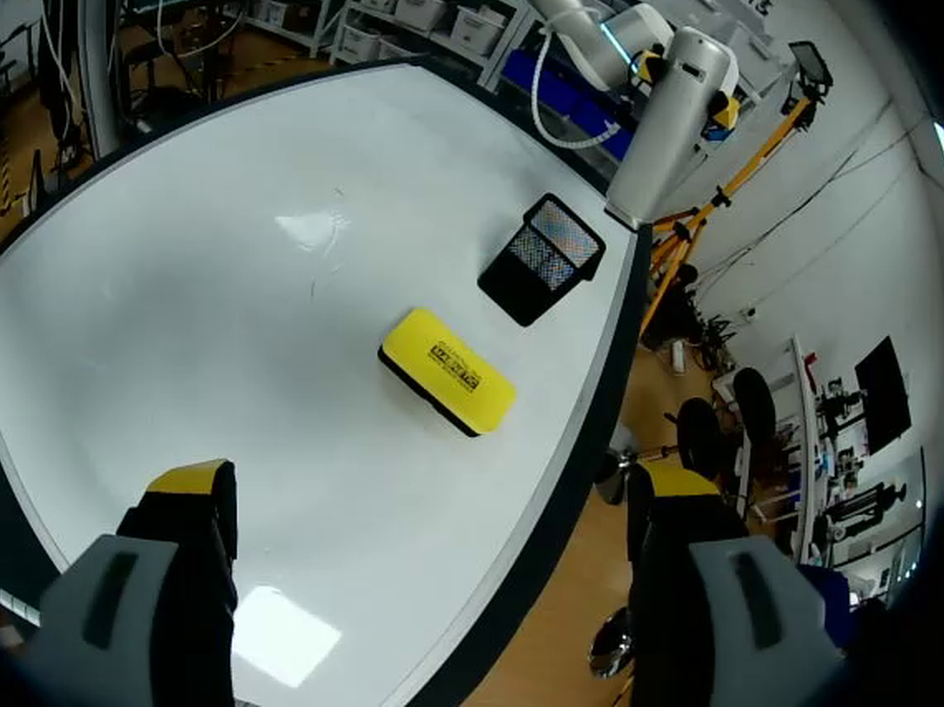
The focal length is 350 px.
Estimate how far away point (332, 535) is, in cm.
20.0
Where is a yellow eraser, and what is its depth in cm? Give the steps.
Pixel: (429, 358)
Edges: (396, 328), (500, 420)
Size in pixels = sqrt((500 - 396)^2 + (420 - 328)^2) = 139 px
Physical size: about 10.9 cm
Depth = focal length * physical size / size in pixels = 350 * 10.9 / 139 = 27.4 cm
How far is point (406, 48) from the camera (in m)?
1.757
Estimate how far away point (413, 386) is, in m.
0.277
